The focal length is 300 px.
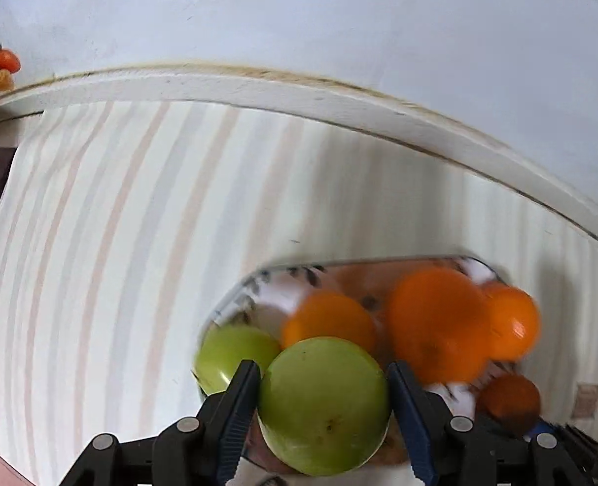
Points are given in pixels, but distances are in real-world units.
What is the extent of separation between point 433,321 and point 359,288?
0.072 metres

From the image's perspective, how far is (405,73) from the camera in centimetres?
20.8

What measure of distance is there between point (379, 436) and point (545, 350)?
286mm

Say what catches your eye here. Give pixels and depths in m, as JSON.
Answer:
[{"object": "leaf-patterned plate", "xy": [266, 282], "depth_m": 0.213}, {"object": "striped tablecloth", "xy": [123, 248], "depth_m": 0.240}, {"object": "green apple", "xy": [324, 406], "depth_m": 0.084}]

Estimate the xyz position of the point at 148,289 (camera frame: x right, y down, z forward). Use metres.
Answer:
(-0.129, 0.036, 0.232)

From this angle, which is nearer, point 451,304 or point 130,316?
point 451,304

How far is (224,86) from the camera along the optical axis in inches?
9.96

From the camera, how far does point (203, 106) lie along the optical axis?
27.9 centimetres

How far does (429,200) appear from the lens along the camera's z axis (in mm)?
265

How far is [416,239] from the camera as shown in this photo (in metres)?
0.255

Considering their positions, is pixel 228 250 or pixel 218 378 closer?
pixel 218 378

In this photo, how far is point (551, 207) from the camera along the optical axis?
0.280 m

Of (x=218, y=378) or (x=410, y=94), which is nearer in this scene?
(x=218, y=378)

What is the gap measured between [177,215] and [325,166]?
0.449 feet

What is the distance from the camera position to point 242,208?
0.253 m

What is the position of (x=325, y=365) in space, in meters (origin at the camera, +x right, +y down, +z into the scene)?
(0.009, 0.041, 0.094)

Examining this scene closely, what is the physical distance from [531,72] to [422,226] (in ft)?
0.563

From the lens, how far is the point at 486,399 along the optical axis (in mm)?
164
